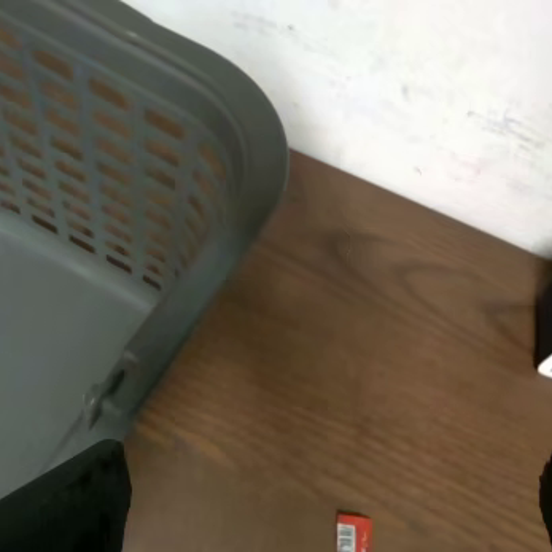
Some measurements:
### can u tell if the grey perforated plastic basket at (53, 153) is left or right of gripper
Going by the photo, left.

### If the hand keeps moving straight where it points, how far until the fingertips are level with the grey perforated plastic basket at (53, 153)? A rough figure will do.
Roughly 31 cm.

